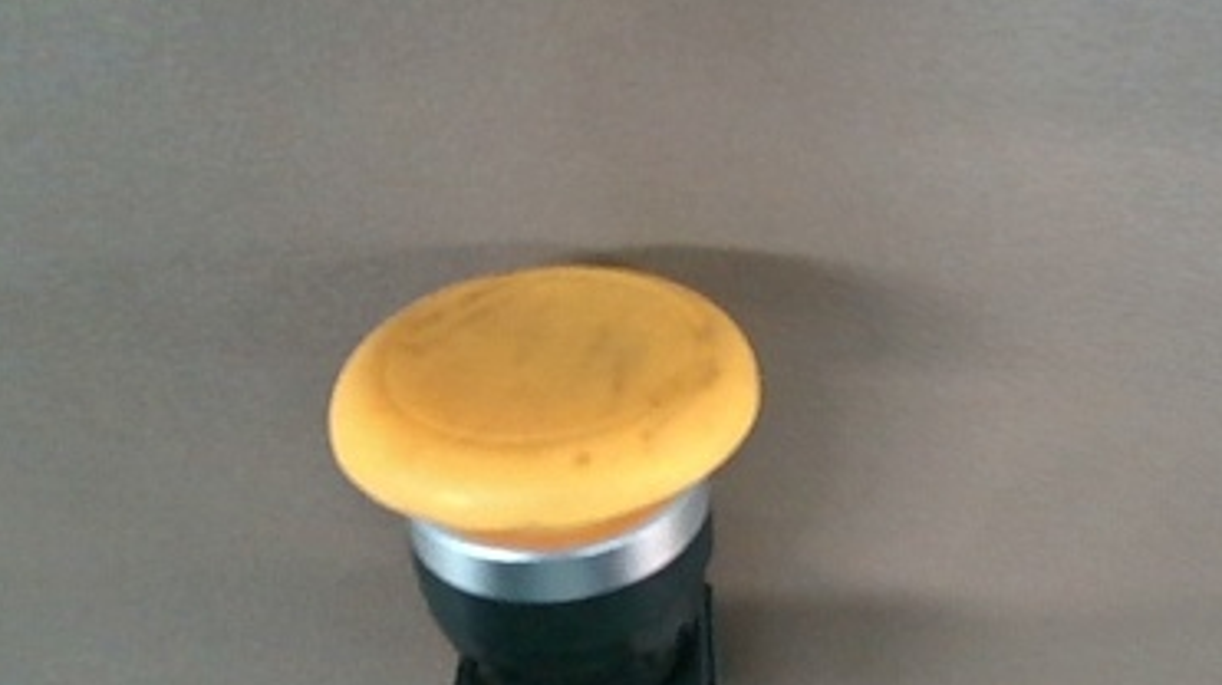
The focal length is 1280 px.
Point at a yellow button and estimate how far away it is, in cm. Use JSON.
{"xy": [531, 410], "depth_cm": 11.4}
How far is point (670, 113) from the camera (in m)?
0.134
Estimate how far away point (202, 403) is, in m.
0.150
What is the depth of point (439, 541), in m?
0.115
